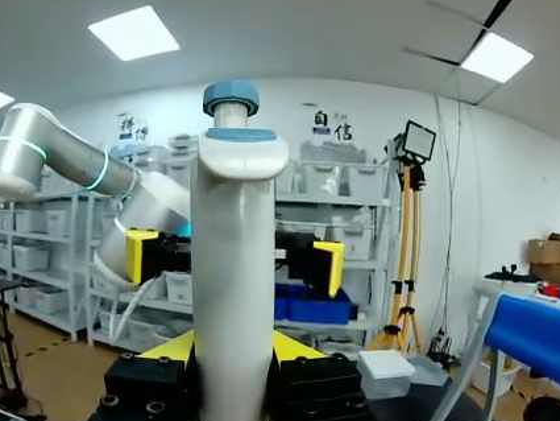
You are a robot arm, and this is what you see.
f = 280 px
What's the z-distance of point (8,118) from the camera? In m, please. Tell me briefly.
I'd estimate 0.31m.
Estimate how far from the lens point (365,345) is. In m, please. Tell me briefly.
2.11m from the camera.
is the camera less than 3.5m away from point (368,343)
yep
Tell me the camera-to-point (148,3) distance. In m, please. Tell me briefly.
It's roughly 1.40m from the lens.
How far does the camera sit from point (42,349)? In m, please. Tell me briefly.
That's 1.45m.
